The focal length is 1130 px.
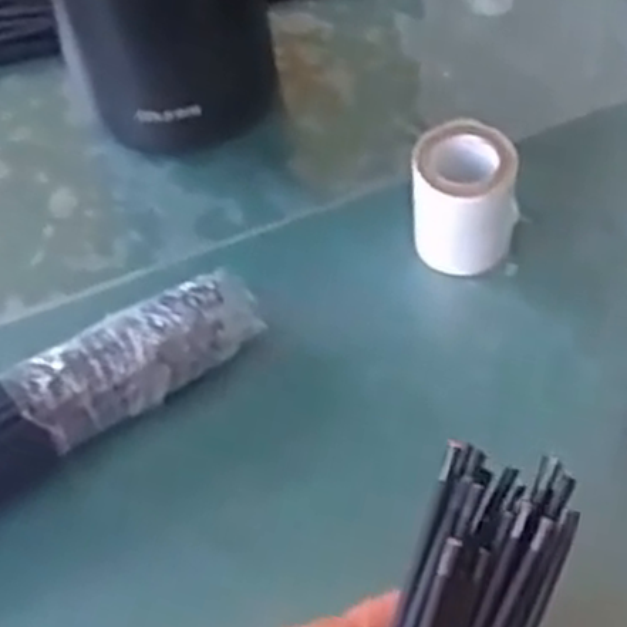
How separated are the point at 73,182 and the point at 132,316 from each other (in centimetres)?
11.4

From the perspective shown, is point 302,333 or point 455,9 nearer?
point 302,333

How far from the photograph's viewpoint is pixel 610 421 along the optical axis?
1.398 ft

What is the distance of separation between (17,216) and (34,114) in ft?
0.21

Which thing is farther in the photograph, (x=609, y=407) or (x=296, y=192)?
(x=296, y=192)

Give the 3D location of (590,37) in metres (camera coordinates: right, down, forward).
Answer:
(0.139, -0.139, 0.550)

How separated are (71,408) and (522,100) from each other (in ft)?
0.83

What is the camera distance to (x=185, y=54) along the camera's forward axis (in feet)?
1.64

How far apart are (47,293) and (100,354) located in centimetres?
7.5

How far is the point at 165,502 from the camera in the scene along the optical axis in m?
0.43

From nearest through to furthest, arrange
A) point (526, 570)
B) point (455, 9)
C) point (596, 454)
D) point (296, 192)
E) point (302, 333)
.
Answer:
point (526, 570), point (596, 454), point (302, 333), point (296, 192), point (455, 9)

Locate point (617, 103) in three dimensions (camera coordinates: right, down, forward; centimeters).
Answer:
(14.6, -10.1, 52.8)

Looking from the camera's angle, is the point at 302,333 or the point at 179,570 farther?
the point at 302,333

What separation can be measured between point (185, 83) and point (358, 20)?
114 mm

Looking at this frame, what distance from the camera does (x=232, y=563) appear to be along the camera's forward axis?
1.393 feet

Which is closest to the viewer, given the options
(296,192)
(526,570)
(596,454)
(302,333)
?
(526,570)

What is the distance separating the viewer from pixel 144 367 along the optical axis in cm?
43.6

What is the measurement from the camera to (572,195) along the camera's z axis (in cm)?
49.9

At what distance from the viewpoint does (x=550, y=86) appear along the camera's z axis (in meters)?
0.54

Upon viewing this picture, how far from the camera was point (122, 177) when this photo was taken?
0.53 meters

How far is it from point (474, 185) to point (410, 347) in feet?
0.23

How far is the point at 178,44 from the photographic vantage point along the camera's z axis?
0.49m

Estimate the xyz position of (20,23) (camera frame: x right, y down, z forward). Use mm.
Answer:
(-145, -145, 577)
